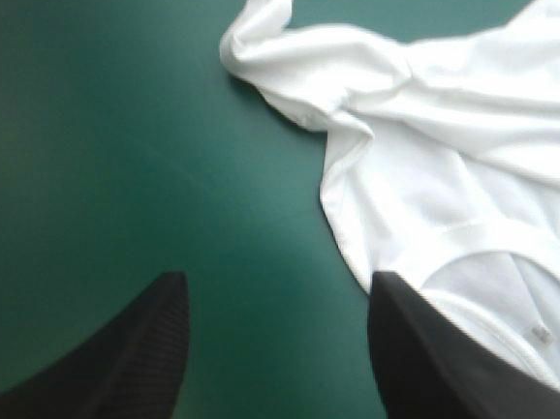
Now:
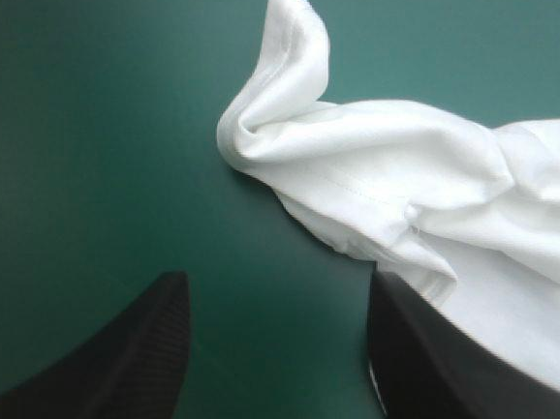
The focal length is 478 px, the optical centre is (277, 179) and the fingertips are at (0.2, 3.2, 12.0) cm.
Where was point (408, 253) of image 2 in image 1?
[342, 119]
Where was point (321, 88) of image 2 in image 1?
[287, 17]
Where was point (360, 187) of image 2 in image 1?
[313, 80]
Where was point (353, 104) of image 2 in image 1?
[308, 27]
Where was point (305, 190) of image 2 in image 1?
[278, 85]
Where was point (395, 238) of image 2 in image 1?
[335, 109]
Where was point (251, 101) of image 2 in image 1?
[241, 24]
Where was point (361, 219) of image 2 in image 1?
[313, 98]
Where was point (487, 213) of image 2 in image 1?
[395, 97]
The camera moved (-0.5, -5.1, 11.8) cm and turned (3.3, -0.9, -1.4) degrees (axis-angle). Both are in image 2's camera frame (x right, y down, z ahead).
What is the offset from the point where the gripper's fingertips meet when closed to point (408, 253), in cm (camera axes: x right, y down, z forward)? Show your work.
In image 1: (342, 119)
Lens distortion: small
Without the rotation = (342, 119) rotated by (-3.3, 0.9, 1.4) degrees = (350, 148)
Parallax in y = 148 − 253 = -105 px
Pixels from centre = 148 − 179 = -31 px
Depth = (focal length × move down − pixels from centre × move ahead) / parallax = (478 × (-5.1) − (-31) × 11.8) / (-105) = (-2437.8 − (-365.8)) / (-105) = -2072 / (-105) = 19.7 cm
Right of the camera = (x − centre x) × depth / focal length = (408 − 277) × 19.7 / 478 = 5.4 cm
Down from the camera = (y − centre y) × depth / focal length = (253 − 179) × 19.7 / 478 = 3.0 cm
From the fingertips = (right, down, depth) − fingertips = (5.4, 3.0, 19.7) − (0.2, 3.2, 12.0) = (5.2, -0.2, 7.7) cm
Between the fingers? no
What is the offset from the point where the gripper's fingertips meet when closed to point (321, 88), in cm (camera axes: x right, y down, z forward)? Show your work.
In image 1: (287, 17)
Lens distortion: small
Without the rotation = (287, 17) rotated by (-3.3, 0.9, 1.4) degrees = (298, 47)
Parallax in y = 47 − 88 = -41 px
Pixels from centre = 47 − 179 = -132 px
Depth = (focal length × move down − pixels from centre × move ahead) / parallax = (478 × (-5.1) − (-132) × 11.8) / (-41) = (-2437.8 − (-1557.6)) / (-41) = -880.2 / (-41) = 21.5 cm
Right of the camera = (x − centre x) × depth / focal length = (321 − 277) × 21.5 / 478 = 2.0 cm
Down from the camera = (y − centre y) × depth / focal length = (88 − 179) × 21.5 / 478 = -4.1 cm
From the fingertips = (right, down, depth) − fingertips = (2.0, -4.1, 21.5) − (0.2, 3.2, 12.0) = (1.8, -7.3, 9.5) cm
Between the fingers? no
